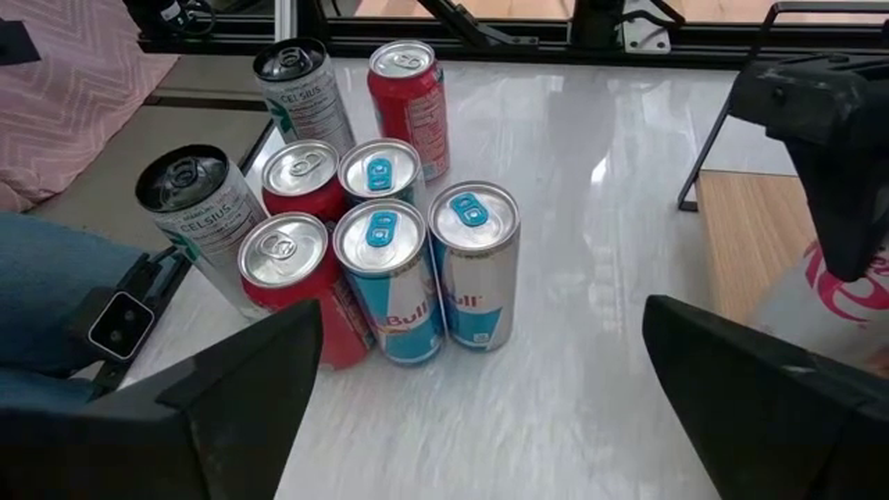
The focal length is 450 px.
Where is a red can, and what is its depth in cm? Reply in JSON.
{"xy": [406, 77], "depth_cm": 35.4}
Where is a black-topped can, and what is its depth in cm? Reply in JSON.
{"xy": [292, 67], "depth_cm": 31.9}
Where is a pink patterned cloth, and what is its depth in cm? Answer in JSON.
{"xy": [72, 96], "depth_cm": 176.3}
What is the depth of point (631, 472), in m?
0.288
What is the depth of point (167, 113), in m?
1.954
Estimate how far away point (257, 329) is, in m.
0.086
